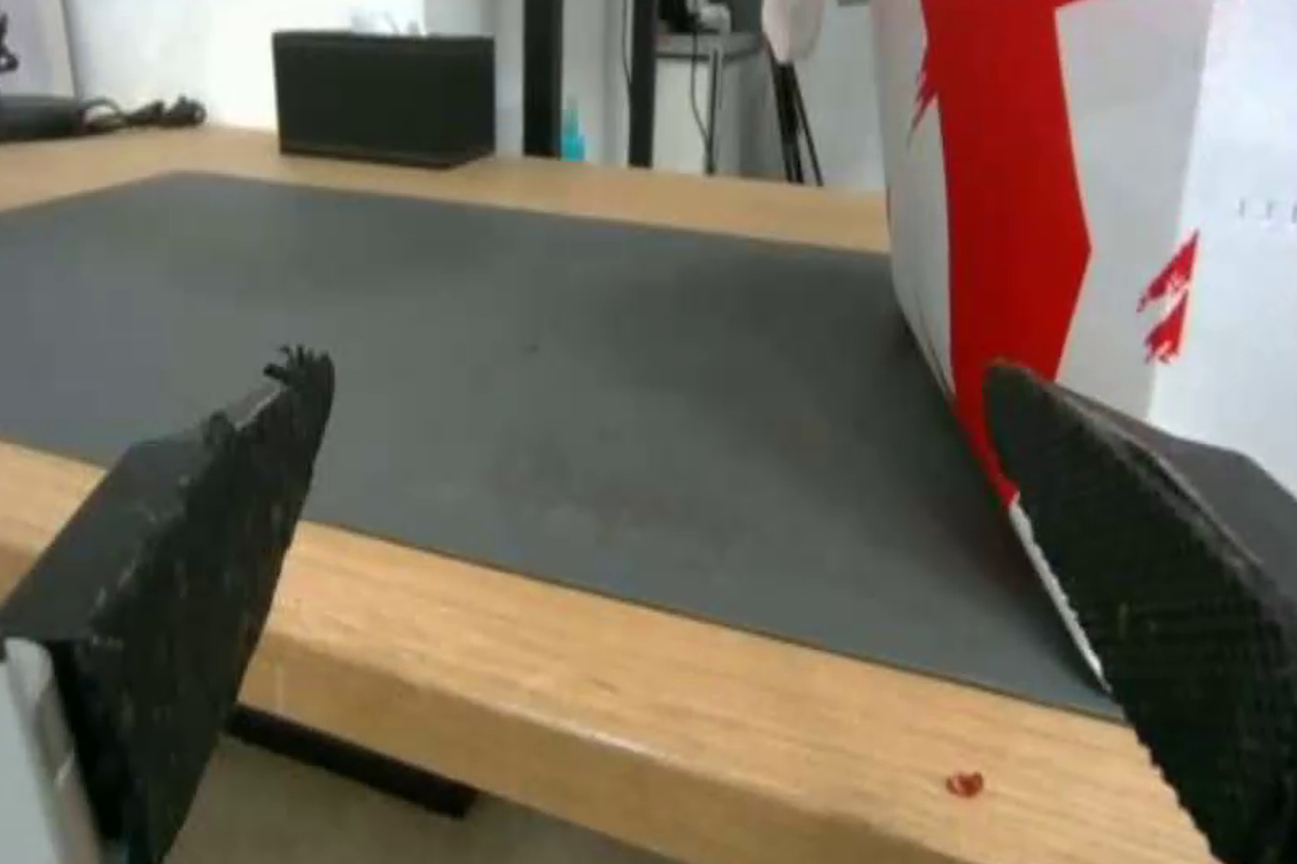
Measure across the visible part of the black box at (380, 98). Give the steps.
Physical span: about 23.0 cm
Opposite edges: (275, 95), (494, 103)
Span in pixels = sqrt((494 - 275)^2 + (103 - 95)^2) = 219 px
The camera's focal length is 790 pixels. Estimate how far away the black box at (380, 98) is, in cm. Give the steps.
Distance from the camera = focal length * physical span / span in pixels = 790 * 23.0 / 219 = 83.0 cm
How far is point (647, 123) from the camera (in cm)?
155.8
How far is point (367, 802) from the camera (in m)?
1.201
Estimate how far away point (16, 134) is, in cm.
85.2
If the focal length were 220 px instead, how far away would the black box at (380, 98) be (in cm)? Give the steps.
Distance from the camera = focal length * physical span / span in pixels = 220 * 23.0 / 219 = 23.1 cm
